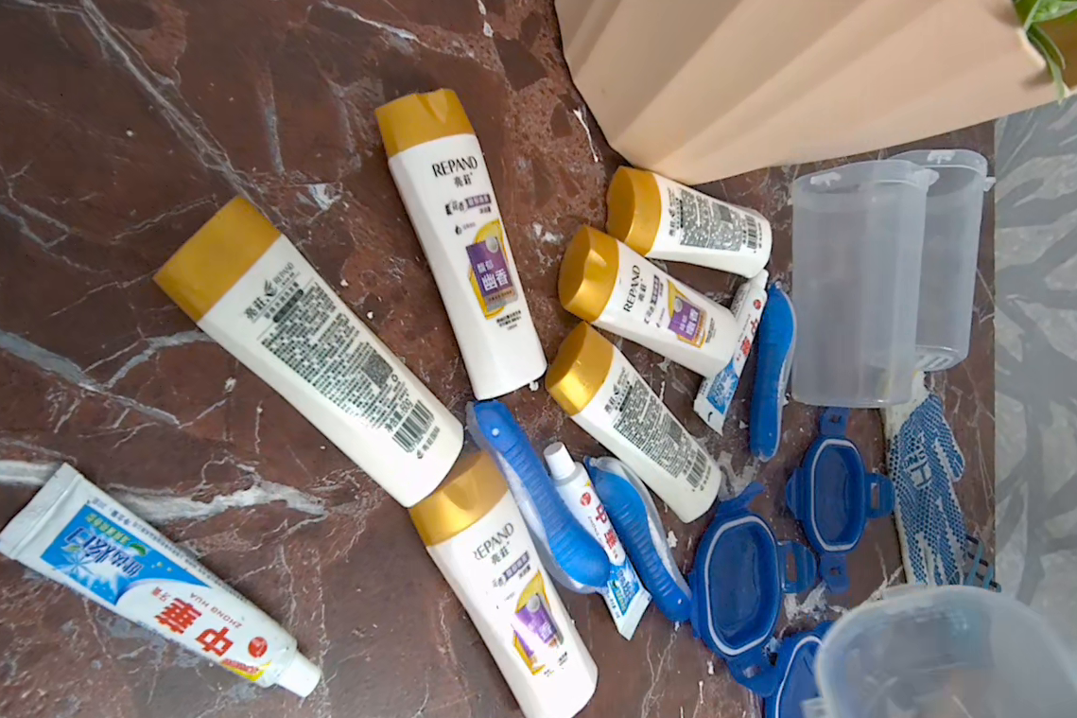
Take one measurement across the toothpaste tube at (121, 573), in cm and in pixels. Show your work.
Real span ≈ 9.2 cm
Opposite edges: (28, 504), (271, 684)
Span in pixels = sqrt((271 - 28)^2 + (684 - 504)^2) = 302 px
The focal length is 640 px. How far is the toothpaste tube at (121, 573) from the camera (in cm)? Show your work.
Depth = focal length * real span / span in pixels = 640 * 9.2 / 302 = 19.5 cm
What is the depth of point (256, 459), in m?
0.237
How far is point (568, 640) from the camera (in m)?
0.290
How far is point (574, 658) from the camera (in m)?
0.291
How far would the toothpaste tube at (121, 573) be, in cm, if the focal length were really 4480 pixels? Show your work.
Depth = focal length * real span / span in pixels = 4480 * 9.2 / 302 = 136.5 cm
